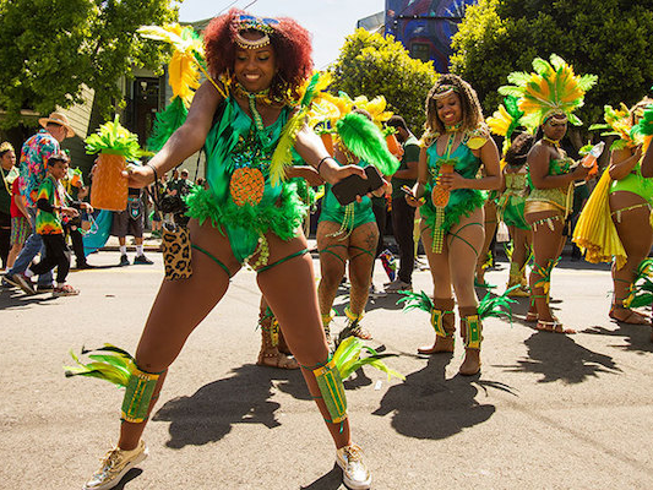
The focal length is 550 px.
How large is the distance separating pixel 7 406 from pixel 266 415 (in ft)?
4.83

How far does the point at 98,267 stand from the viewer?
30.7 feet

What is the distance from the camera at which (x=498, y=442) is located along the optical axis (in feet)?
9.29

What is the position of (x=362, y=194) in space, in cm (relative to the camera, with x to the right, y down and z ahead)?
(13, -19, 207)

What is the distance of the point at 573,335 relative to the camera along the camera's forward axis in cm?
528

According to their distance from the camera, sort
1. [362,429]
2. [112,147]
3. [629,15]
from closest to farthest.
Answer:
[112,147] → [362,429] → [629,15]

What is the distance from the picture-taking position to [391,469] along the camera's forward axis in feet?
8.24

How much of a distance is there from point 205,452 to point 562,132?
4.33 meters

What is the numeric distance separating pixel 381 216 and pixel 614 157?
2570 mm

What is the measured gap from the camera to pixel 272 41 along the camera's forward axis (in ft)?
7.88

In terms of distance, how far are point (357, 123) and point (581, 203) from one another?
1375cm

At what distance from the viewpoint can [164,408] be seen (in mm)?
3141

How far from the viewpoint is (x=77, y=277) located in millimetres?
8040

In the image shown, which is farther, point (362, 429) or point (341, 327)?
point (341, 327)

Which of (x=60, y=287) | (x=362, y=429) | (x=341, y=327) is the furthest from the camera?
(x=60, y=287)

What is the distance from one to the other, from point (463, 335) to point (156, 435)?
2243 mm

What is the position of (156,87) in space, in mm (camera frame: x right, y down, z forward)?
(-8954, -8277, 28542)

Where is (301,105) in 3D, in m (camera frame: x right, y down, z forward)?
(-0.11, -0.65, 2.55)

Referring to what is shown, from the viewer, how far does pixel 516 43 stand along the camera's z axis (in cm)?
1915

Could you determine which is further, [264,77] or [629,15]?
[629,15]

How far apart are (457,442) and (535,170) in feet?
10.6

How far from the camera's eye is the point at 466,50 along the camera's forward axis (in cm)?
2003
